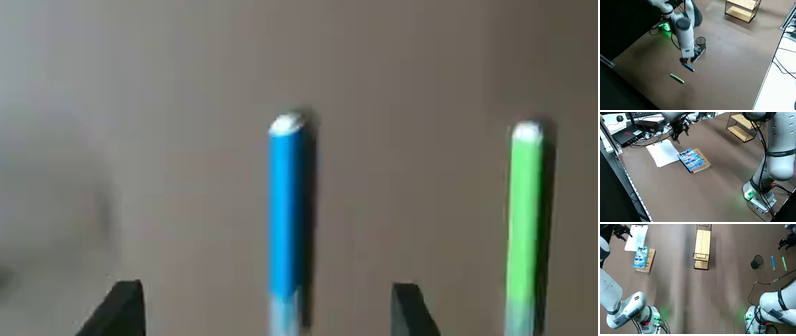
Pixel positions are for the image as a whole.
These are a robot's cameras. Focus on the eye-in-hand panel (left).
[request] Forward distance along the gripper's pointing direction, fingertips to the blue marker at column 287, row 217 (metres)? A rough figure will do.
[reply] 0.14
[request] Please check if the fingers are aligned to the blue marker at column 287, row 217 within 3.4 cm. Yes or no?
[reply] yes
